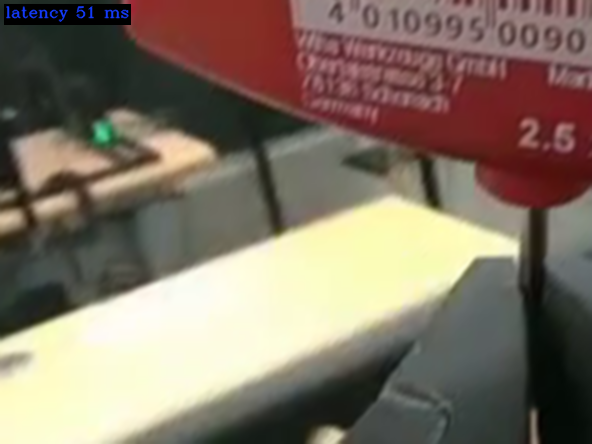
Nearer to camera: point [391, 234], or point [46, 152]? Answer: point [391, 234]
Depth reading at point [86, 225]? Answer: 2.32 m
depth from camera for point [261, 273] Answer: 1.48 m
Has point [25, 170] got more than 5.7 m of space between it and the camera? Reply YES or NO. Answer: NO
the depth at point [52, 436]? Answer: 1.16 m
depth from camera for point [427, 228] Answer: 1.49 m
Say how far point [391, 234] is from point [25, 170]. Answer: 1.15 m
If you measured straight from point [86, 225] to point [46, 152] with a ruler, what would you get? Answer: 0.28 m
